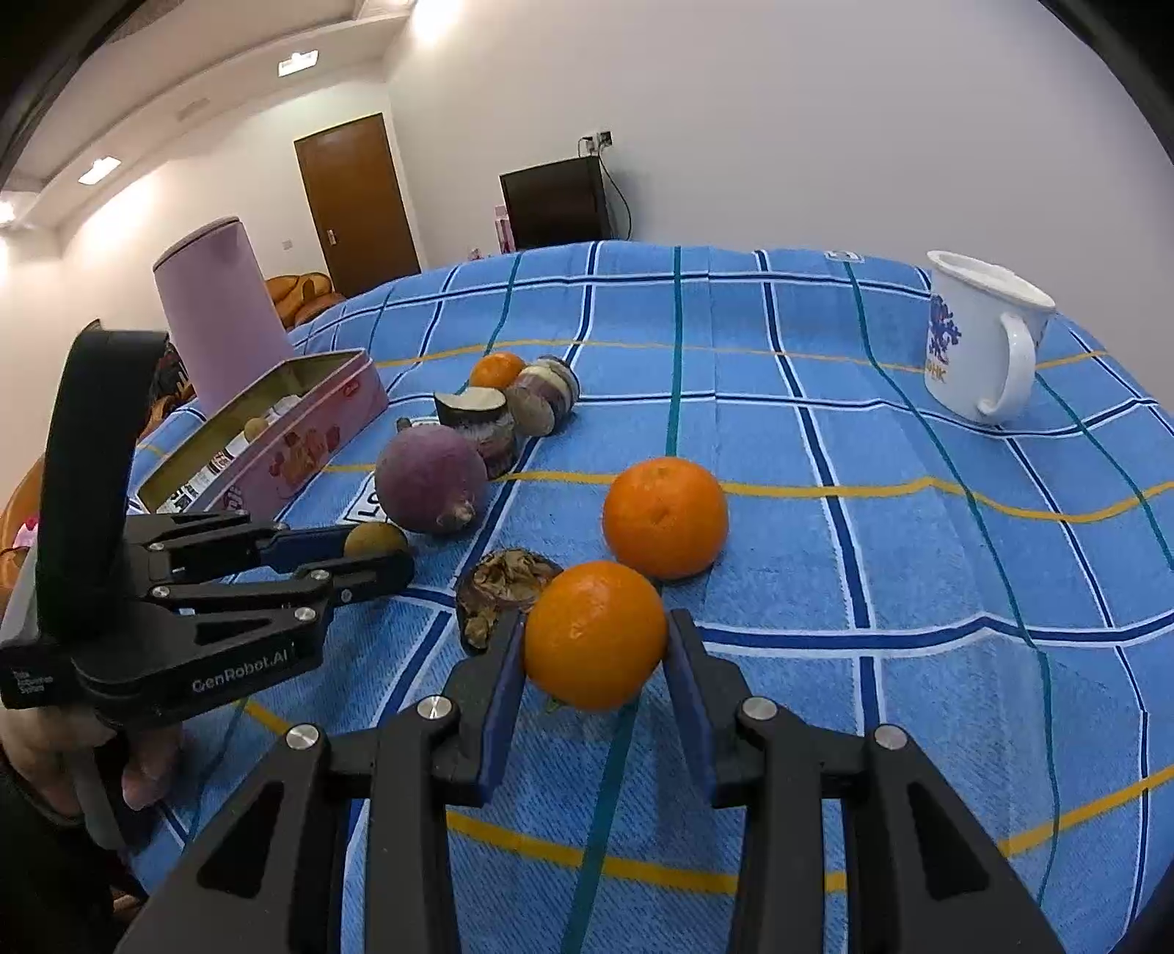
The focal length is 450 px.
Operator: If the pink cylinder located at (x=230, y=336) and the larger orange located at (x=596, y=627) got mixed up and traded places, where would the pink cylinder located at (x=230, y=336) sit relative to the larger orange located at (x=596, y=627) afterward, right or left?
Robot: right
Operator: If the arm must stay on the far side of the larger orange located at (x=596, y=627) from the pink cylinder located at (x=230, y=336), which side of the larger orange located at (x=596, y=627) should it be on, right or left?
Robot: right
